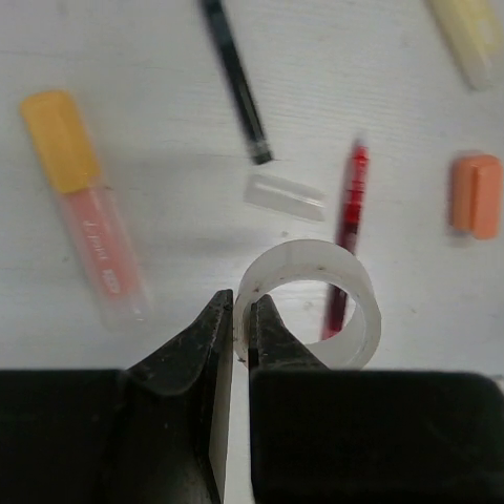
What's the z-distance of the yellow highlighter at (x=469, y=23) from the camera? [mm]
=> 203 millimeters.
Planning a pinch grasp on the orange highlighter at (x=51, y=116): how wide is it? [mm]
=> 24 millimeters.
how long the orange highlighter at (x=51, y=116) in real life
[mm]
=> 117 millimeters.
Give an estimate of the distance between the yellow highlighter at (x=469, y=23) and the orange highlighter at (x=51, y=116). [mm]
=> 205 millimeters.
